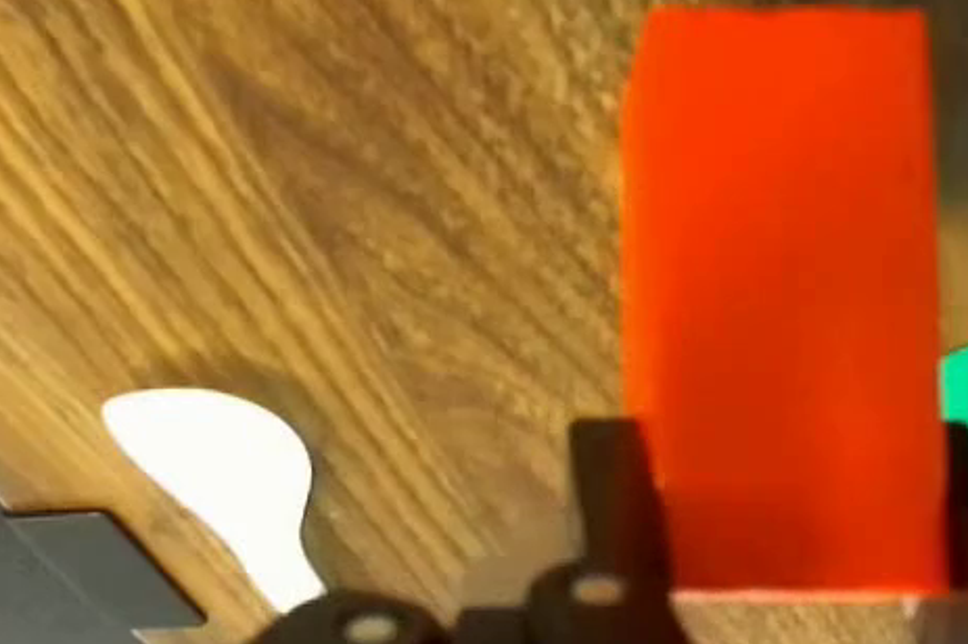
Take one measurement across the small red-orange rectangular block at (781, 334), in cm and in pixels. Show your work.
Real span ~ 6.1 cm
Edges: (778, 10), (784, 604)
Apparent span = sqrt((784 - 778)**2 + (604 - 10)**2) = 594 px
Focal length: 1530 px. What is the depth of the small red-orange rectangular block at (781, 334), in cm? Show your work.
Distance = focal length * real span / apparent span = 1530 * 6.1 / 594 = 15.7 cm
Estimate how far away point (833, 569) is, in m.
0.151
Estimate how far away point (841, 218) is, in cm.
15.6
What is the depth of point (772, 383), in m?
0.153
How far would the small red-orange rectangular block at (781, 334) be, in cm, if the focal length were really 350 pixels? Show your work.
Distance = focal length * real span / apparent span = 350 * 6.1 / 594 = 3.6 cm
